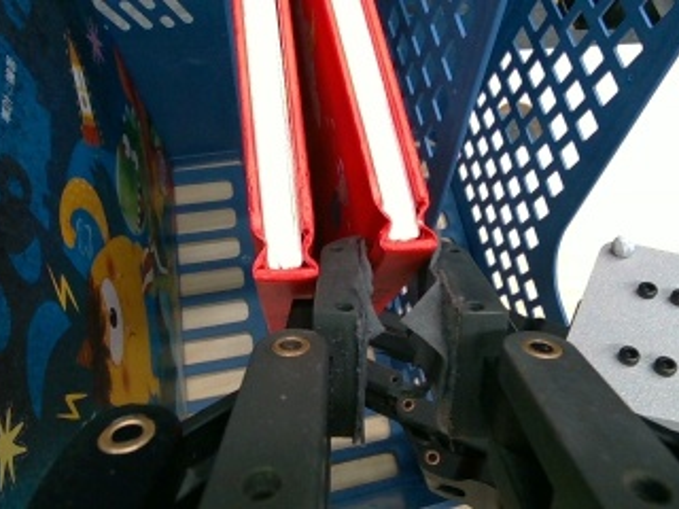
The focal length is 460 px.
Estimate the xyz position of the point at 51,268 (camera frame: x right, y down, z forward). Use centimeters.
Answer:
(-9.1, 0.4, 14.7)

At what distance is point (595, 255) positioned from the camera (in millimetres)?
377

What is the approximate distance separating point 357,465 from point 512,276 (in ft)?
0.532

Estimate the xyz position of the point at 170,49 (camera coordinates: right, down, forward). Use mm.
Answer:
(-92, -112, 251)

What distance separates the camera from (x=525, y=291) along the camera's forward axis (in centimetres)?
29.3

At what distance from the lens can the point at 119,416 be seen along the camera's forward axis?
6.1 cm

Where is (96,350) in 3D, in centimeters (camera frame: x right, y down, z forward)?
(-9.0, 3.6, 17.2)

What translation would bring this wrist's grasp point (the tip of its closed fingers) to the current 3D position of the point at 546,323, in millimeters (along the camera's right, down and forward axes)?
(70, 22, 72)

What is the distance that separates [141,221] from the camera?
25.1cm

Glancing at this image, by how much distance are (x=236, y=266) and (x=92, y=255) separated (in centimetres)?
15.9

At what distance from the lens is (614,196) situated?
0.401 meters

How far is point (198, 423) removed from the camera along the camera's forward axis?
0.216 ft

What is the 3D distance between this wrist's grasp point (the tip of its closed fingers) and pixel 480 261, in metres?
0.251

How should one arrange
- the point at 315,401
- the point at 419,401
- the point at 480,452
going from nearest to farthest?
the point at 315,401, the point at 480,452, the point at 419,401

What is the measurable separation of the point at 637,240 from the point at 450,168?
28.7 centimetres

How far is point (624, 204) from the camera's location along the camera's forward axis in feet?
1.309

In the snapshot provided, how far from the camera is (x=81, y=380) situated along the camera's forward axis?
0.156m

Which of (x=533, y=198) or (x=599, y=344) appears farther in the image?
(x=533, y=198)

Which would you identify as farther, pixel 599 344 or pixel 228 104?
pixel 228 104

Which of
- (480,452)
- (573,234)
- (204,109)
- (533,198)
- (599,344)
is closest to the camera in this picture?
(599,344)

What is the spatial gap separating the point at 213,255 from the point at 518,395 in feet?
0.974

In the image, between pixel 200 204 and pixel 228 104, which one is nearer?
pixel 228 104

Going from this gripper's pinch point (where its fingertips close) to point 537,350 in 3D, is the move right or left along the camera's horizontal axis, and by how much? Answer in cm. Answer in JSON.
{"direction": "right", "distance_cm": 1.8}

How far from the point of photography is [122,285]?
0.682 feet

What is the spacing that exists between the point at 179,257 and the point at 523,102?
28.6 centimetres

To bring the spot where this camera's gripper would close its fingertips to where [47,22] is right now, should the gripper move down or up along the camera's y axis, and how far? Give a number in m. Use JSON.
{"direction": "up", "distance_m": 0.089}

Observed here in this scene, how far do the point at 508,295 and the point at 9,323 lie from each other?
0.918 ft
